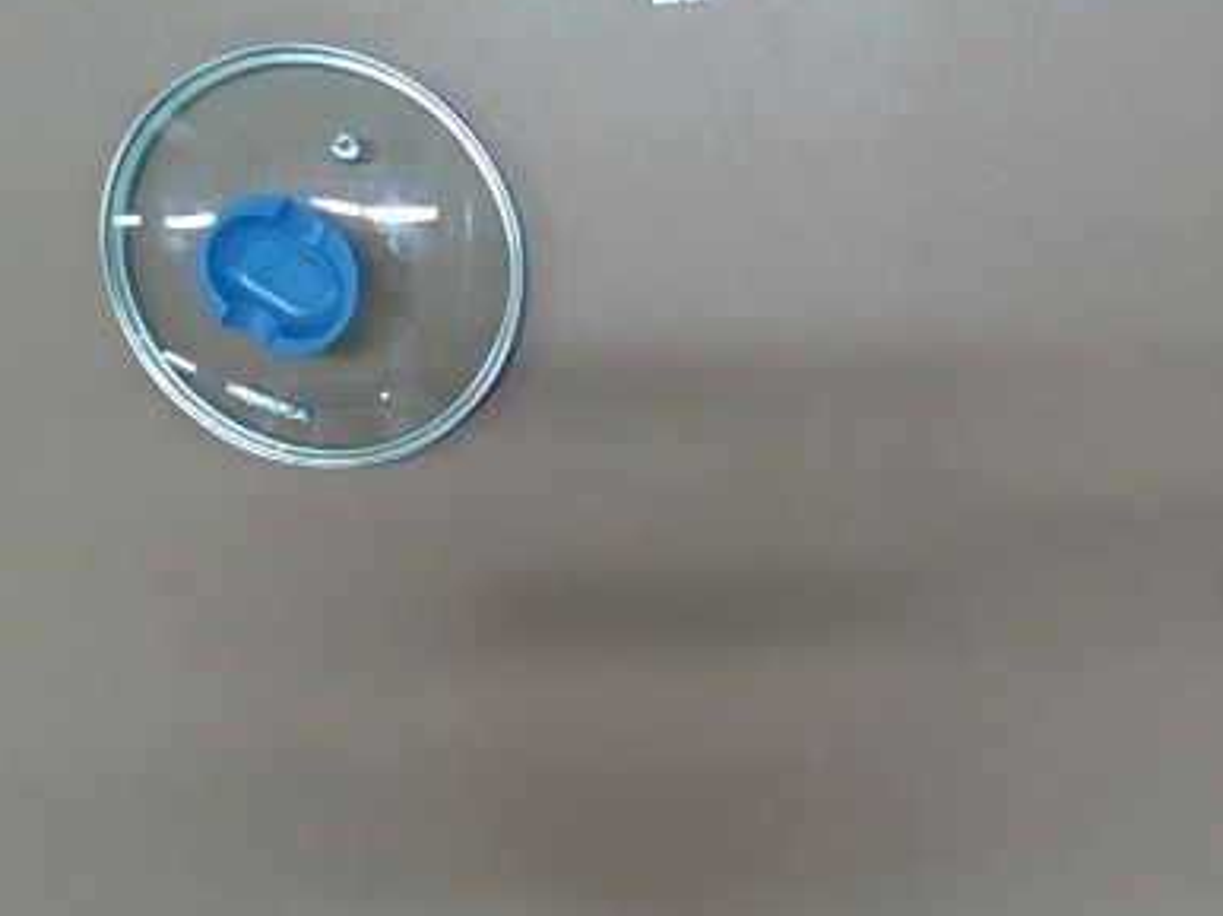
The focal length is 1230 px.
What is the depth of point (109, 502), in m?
0.538
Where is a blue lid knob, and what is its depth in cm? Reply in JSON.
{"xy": [277, 267], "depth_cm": 47.3}
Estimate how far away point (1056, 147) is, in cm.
49.5
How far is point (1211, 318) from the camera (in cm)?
51.9
